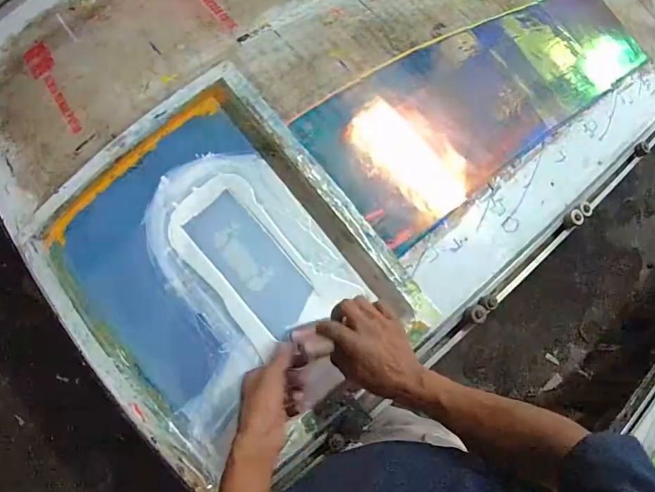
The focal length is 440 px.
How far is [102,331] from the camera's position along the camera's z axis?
588 millimetres

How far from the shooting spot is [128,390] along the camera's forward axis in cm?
56.7

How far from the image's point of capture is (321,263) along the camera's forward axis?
2.217 feet

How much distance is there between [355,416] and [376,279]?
214 mm

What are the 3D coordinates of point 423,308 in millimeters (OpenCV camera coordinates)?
(146, 93, 644)

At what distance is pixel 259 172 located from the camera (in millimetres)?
691

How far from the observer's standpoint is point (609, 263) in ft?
5.217

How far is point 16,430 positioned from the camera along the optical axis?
114.8 cm

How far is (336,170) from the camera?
70.8 centimetres

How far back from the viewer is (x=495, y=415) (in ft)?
1.393

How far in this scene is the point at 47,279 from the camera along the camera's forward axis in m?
0.578

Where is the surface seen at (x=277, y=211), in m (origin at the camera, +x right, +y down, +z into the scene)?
(-0.079, -0.056, 0.683)

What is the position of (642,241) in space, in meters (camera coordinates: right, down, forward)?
(1.426, -0.085, 1.616)

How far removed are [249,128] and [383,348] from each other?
422mm

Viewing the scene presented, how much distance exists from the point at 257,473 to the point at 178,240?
0.375m
